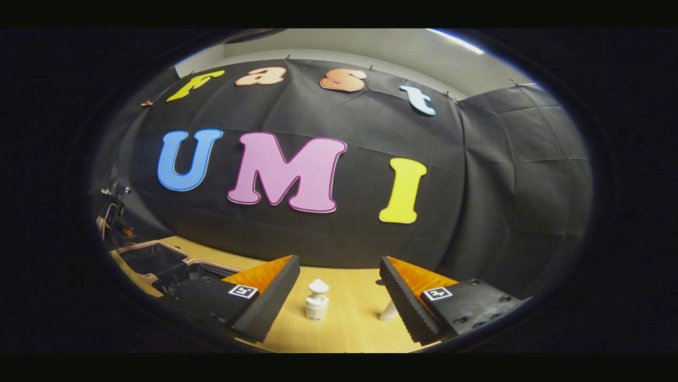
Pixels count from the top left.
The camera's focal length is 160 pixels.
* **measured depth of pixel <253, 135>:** 0.45 m.
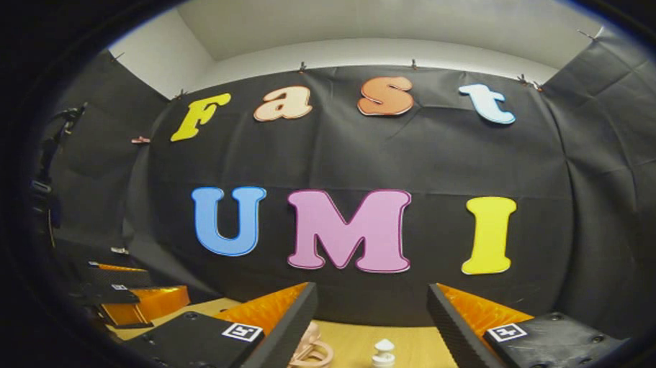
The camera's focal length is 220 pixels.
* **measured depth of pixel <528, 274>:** 0.42 m.
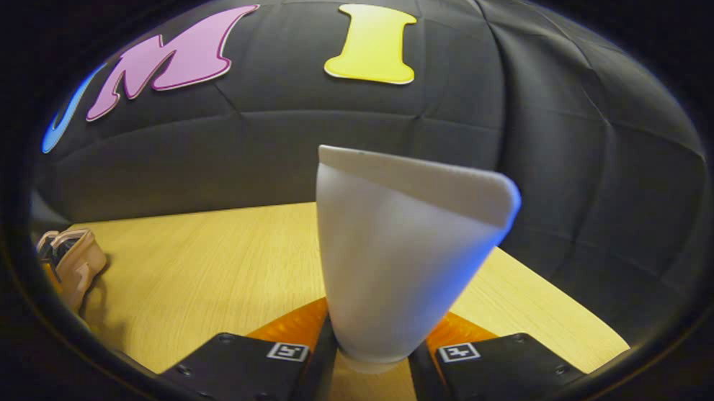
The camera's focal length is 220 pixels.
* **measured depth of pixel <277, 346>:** 0.06 m.
